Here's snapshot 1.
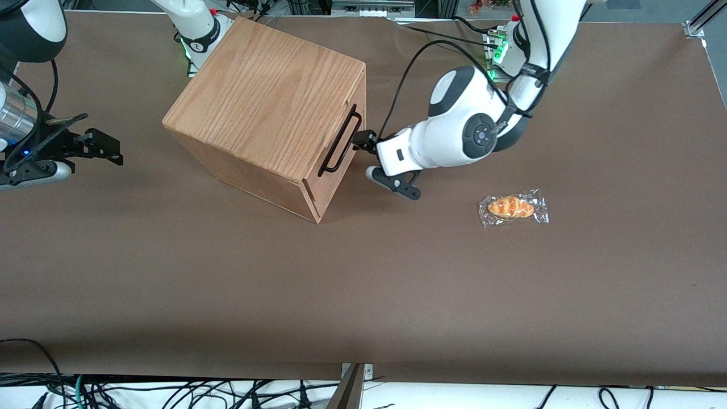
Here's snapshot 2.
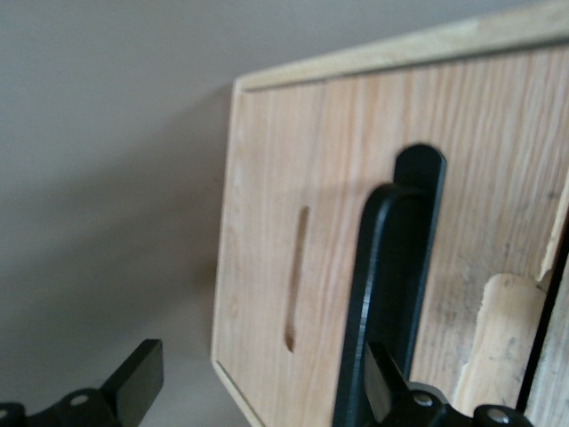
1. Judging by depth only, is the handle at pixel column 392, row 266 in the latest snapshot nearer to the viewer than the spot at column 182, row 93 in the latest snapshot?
yes
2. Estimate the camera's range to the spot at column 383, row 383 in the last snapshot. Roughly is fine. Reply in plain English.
It's 117 mm away.
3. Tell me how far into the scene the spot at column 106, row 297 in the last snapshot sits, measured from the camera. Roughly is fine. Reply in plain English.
I'd estimate 347 mm.
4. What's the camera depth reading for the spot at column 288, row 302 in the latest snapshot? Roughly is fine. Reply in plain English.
Its depth is about 288 mm.
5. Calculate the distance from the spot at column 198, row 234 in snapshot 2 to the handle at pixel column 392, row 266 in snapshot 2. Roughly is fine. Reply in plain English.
About 264 mm apart.
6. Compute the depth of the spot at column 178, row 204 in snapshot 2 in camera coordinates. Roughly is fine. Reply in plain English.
It's 365 mm away.
